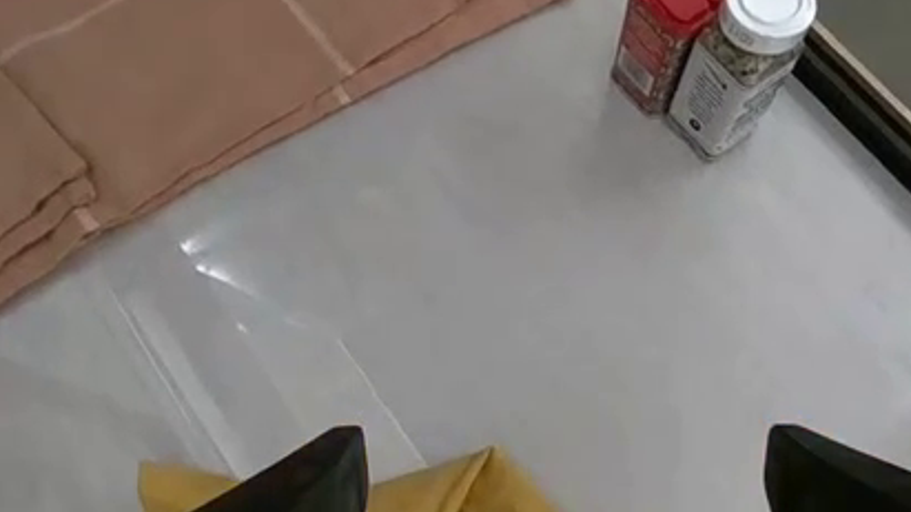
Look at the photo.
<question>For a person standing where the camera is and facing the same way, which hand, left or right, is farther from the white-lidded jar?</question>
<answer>left</answer>
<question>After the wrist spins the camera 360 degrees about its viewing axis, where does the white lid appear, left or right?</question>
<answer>right</answer>
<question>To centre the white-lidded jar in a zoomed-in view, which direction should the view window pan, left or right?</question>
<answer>right</answer>
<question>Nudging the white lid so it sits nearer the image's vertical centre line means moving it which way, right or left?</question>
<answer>left</answer>
